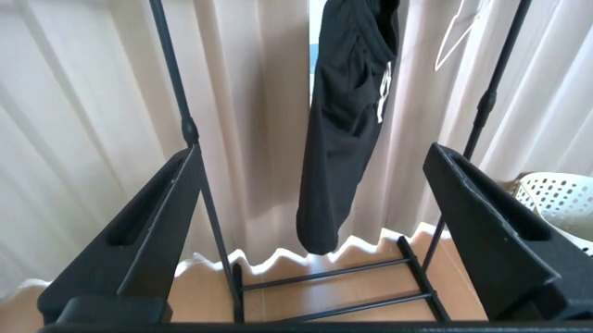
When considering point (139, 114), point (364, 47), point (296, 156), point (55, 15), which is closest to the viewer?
point (364, 47)

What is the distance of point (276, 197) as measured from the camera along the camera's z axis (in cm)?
118.7

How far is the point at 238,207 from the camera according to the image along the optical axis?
1.13 meters

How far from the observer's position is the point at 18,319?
123.0 centimetres

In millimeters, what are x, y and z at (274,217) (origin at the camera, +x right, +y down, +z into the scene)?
(-77, 217, 1256)

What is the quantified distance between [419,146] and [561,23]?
0.52 meters

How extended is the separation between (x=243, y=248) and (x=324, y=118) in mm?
901

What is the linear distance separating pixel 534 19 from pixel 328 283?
1.13m

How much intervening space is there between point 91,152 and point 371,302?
1126 millimetres

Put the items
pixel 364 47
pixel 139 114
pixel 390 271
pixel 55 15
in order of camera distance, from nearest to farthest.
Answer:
pixel 364 47 < pixel 55 15 < pixel 139 114 < pixel 390 271

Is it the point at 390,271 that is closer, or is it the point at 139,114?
the point at 139,114

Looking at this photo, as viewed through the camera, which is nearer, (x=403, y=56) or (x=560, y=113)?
(x=403, y=56)

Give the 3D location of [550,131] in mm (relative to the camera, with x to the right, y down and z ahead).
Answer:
(968, -127, 1120)

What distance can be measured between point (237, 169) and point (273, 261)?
0.56 m

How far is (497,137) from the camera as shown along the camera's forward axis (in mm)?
1087

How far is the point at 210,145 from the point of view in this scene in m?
0.97

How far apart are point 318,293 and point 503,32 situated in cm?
110.3

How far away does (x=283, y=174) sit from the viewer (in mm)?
1109

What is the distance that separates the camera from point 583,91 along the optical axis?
1015 mm

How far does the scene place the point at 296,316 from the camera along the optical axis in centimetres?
115.2

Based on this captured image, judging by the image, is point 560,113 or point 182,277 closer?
point 560,113

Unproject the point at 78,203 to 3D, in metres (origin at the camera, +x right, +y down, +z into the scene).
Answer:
(-0.755, 0.136, 1.052)

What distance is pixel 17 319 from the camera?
1.23 meters
